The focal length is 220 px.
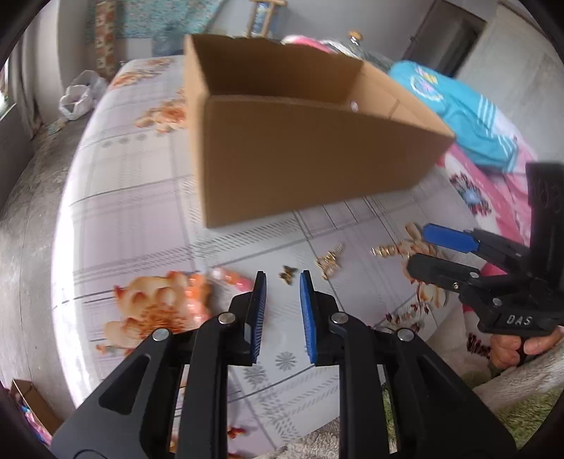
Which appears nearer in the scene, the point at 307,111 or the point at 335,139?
the point at 307,111

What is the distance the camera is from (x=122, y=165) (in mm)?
178

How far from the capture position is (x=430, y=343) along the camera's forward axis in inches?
6.40

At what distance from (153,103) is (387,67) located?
97.9cm

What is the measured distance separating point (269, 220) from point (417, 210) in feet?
0.71

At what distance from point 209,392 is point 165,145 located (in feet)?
0.80

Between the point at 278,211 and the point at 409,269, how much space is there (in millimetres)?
119

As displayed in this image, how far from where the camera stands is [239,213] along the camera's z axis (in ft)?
0.56

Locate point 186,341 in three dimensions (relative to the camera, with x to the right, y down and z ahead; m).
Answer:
(-0.037, 0.044, 0.068)

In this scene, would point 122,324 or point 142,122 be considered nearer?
point 122,324

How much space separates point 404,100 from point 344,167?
21.4 cm

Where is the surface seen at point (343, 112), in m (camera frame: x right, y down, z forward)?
(0.035, -0.066, 0.111)

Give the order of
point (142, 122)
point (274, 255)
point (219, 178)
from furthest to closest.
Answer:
point (142, 122) → point (274, 255) → point (219, 178)

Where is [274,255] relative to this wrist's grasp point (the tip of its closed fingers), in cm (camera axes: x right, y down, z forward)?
(-0.7, -1.0, 4.6)

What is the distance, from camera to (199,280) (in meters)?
0.15

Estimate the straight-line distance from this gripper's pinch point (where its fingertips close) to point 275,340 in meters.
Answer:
0.05

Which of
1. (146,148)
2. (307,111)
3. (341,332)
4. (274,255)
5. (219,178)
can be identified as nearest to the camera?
(341,332)

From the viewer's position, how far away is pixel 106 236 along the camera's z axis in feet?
0.45

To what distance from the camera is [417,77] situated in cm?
52.9

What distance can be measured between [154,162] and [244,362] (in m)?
0.21

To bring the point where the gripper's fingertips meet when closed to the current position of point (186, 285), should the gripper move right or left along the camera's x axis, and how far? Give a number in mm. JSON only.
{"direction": "left", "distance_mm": 70}

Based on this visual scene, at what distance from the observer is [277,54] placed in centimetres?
24.0

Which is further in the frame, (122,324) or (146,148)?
(146,148)

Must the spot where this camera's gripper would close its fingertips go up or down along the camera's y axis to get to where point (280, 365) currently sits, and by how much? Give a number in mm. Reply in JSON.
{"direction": "down", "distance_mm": 64}

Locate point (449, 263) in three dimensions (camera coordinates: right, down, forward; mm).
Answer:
(110, 25, 110)

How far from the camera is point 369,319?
0.17 m

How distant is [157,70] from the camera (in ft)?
1.07
